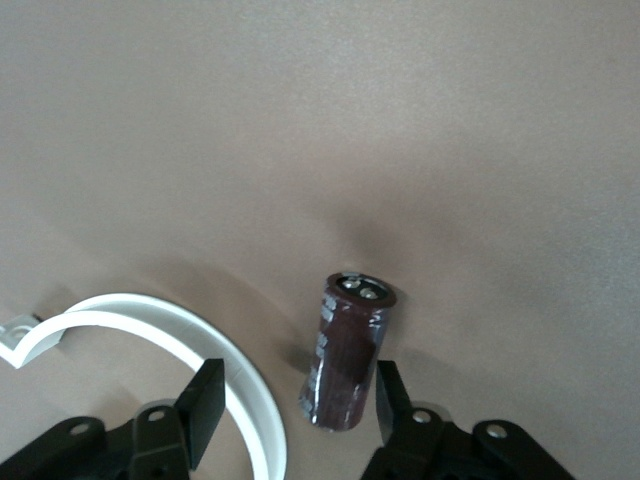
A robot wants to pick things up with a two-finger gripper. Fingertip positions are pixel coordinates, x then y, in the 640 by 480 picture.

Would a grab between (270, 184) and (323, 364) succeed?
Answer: No

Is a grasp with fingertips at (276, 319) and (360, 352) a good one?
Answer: No

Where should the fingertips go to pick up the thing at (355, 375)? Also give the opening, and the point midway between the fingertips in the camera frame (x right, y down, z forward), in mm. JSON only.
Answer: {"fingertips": [[299, 327], [404, 359]], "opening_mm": 48, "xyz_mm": [12, 44, 172]}

